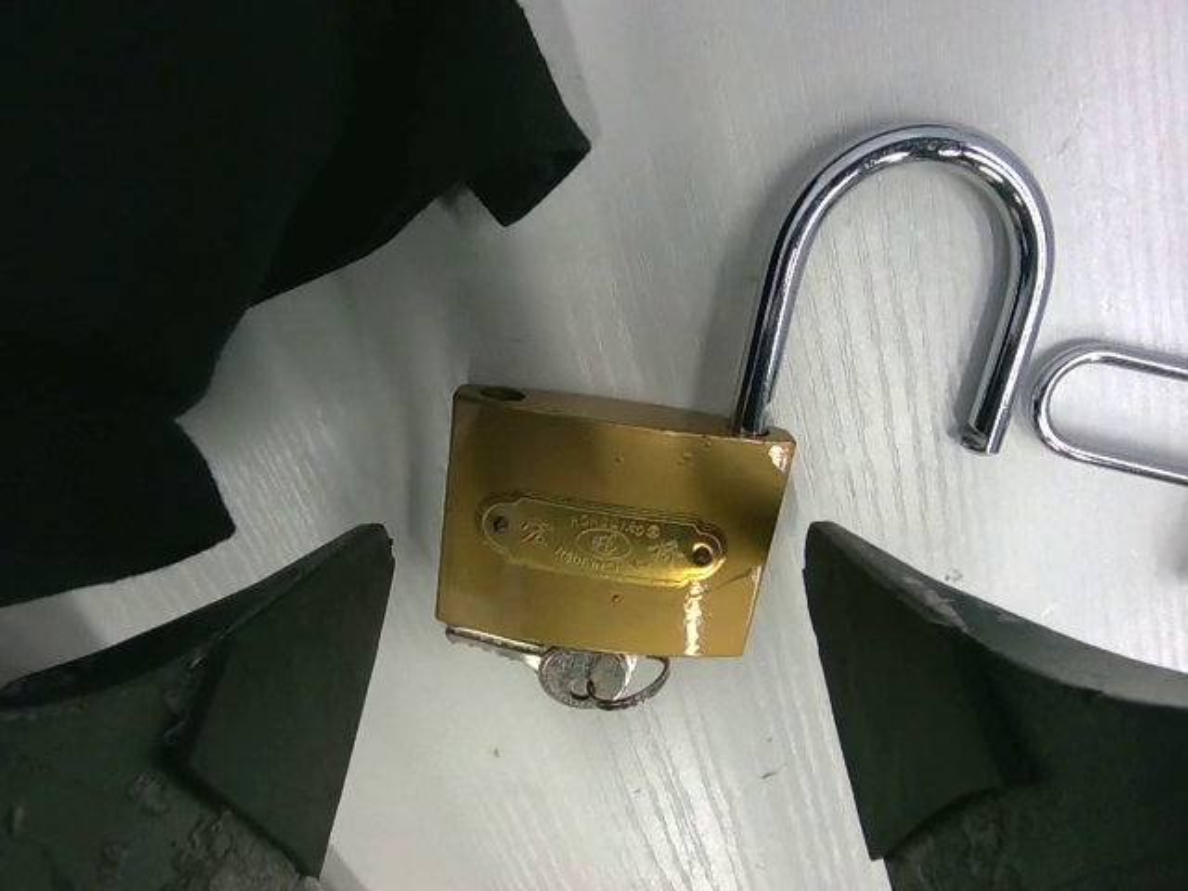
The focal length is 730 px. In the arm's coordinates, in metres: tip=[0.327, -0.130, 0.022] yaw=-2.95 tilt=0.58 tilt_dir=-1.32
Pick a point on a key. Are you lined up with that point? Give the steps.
Key: at (594, 674)
Spot straight below the gripper: (594, 537)
Gap right in the picture ≈ -0.001 m
Gap up in the picture ≈ -0.035 m
Picture right, in the arm's axes = (cos(yaw), sin(yaw)) = (cos(-2.95), sin(-2.95)) = (-0.982, -0.190)
Picture up, in the arm's axes = (-sin(yaw), cos(yaw)) = (0.190, -0.982)
Move = gap right × picture right + gap up × picture up = -0.001 × (-0.982, -0.190) + (-0.035) × (0.190, -0.982) = (-0.006, 0.035) m
Target = tip + move = (0.327, -0.130) + (-0.006, 0.035) = (0.321, -0.095) m
Length of the move = √((-0.006)² + 0.035²) = 0.036 m
Lined up (within 0.02 m)? 0.036 ≥ 0.02, so no
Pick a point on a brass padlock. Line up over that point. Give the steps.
Brass padlock: at (604, 548)
Spot straight below the gripper: (594, 537)
Gap right in the picture ≈ 0.002 m
Gap up in the picture ≈ 0.002 m
Picture right, in the arm's axes = (cos(yaw), sin(yaw)) = (cos(-2.95), sin(-2.95)) = (-0.982, -0.190)
Picture up, in the arm's axes = (-sin(yaw), cos(yaw)) = (0.190, -0.982)
Move = gap right × picture right + gap up × picture up = 0.002 × (-0.982, -0.190) + 0.002 × (0.190, -0.982) = (-0.002, -0.002) m
Target = tip + move = (0.327, -0.130) + (-0.002, -0.002) = (0.325, -0.132) m
Length of the move = √((-0.002)² + (-0.002)²) = 0.003 m
Lined up before moving (within 0.02 m)? 0.003 < 0.02, so yes
